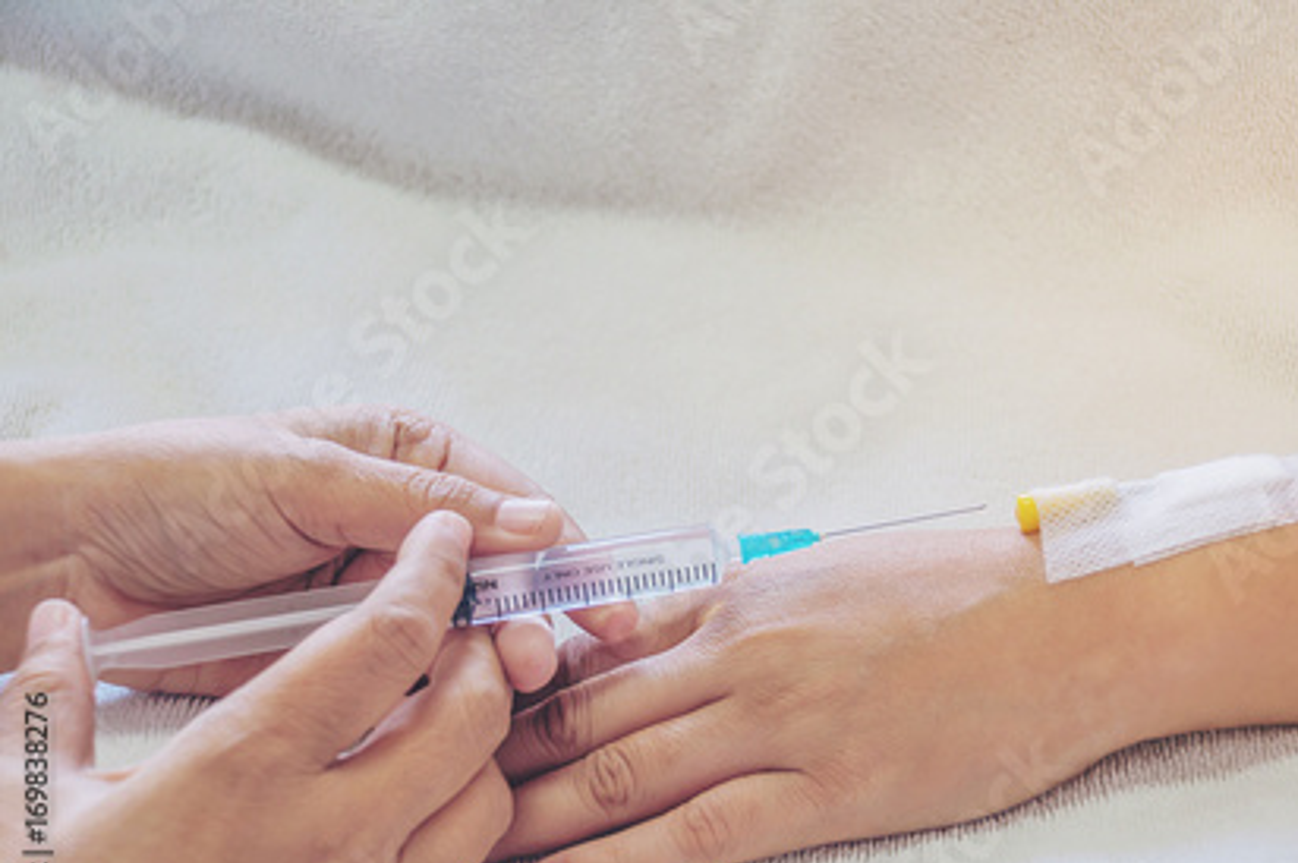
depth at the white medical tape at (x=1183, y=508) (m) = 0.333
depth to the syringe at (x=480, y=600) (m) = 0.327
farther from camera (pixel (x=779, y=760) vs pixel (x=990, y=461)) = pixel (x=990, y=461)
